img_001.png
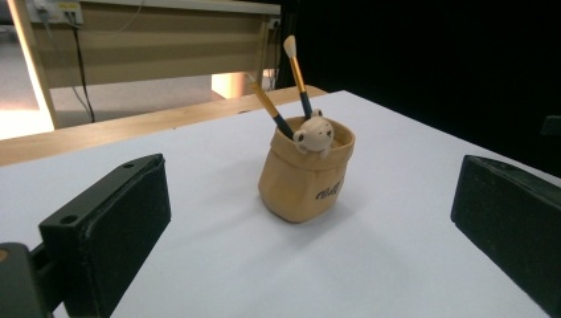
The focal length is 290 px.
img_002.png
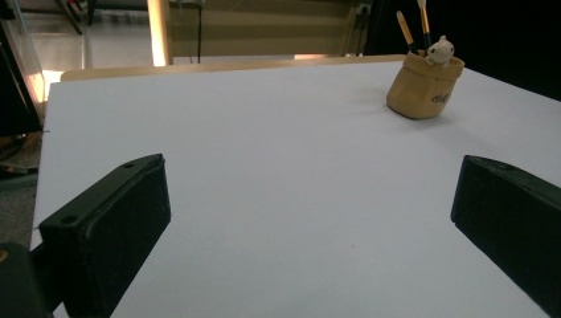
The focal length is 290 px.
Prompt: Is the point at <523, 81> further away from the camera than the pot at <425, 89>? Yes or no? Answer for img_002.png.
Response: Yes.

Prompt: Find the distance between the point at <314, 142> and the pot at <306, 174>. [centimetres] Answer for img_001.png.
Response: 3.3

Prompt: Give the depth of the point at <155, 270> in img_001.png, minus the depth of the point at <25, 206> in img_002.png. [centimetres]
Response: -81.4

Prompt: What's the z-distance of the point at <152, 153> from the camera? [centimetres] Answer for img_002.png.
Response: 26.2

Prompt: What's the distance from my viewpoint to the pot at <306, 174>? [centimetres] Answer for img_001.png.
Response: 23.9

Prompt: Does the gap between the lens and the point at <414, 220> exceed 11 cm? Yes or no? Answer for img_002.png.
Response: Yes.

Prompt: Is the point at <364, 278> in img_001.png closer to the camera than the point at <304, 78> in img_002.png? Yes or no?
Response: Yes.

